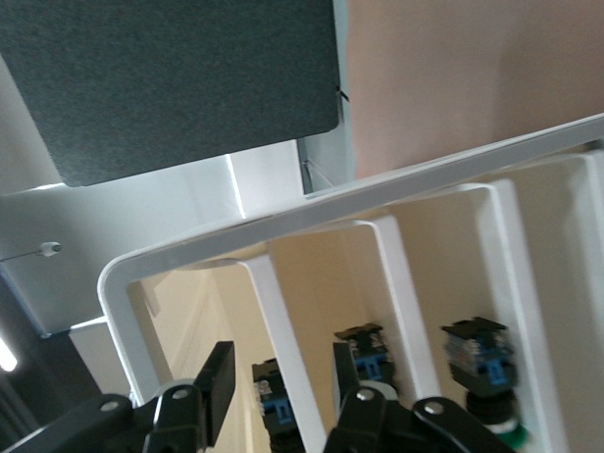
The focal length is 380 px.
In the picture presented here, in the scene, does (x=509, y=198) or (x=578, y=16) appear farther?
(x=578, y=16)

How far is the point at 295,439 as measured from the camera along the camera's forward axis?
25.0 centimetres

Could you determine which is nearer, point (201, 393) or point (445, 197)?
point (201, 393)

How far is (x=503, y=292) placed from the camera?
0.22m

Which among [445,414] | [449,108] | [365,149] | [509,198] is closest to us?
[445,414]

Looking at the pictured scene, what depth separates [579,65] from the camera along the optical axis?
0.787ft

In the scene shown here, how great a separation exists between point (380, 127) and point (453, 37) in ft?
0.67

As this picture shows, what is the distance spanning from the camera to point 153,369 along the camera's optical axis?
172mm

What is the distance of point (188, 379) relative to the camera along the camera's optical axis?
0.13m

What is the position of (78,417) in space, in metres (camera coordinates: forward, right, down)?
(0.102, -0.061, 0.052)

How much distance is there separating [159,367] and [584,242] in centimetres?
25.9

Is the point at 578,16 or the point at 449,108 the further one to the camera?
the point at 449,108

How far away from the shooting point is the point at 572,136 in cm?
20.5

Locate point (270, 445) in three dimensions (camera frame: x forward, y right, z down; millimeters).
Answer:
(256, -22, 150)

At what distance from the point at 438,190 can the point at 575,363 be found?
174mm

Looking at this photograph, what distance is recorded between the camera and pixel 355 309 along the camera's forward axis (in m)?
0.28

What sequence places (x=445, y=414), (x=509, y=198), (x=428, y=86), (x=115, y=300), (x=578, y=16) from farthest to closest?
(x=428, y=86)
(x=578, y=16)
(x=509, y=198)
(x=115, y=300)
(x=445, y=414)

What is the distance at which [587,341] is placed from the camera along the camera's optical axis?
0.831 ft

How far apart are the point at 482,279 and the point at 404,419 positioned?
157 millimetres

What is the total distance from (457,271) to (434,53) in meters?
0.24

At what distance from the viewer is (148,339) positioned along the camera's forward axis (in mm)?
173

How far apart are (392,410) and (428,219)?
150 mm

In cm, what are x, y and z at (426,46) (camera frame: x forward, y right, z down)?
(39.3, 12.9, -18.7)
